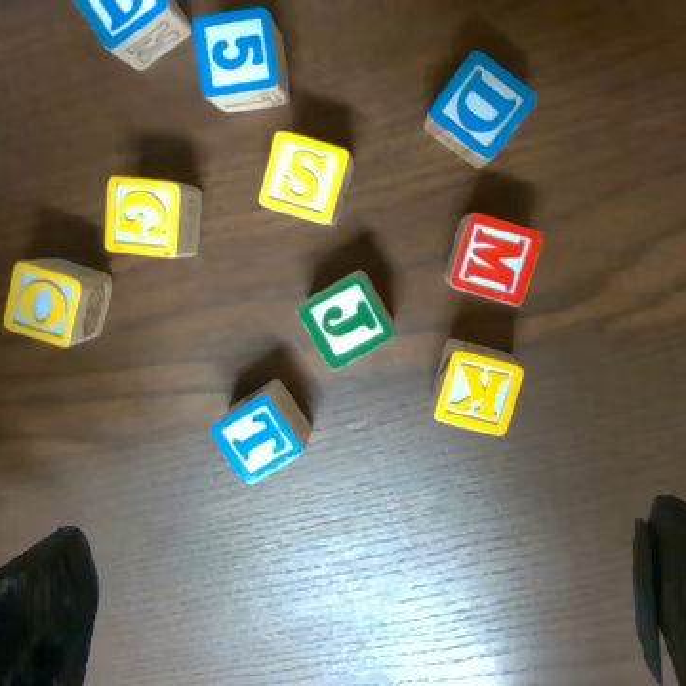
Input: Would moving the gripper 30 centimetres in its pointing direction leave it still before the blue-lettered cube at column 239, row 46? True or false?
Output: False.
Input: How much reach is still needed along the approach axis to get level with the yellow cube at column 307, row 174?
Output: 17.4 centimetres.
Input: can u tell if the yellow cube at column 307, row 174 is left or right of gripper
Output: Left.
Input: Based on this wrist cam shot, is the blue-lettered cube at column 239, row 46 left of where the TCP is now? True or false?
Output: True.
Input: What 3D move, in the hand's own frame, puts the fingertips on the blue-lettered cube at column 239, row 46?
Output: Left: 4.4 centimetres; up: 7.5 centimetres; forward: 18.8 centimetres.
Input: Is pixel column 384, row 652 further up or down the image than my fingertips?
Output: Down.
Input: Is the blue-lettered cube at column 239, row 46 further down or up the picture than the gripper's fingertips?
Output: Up.
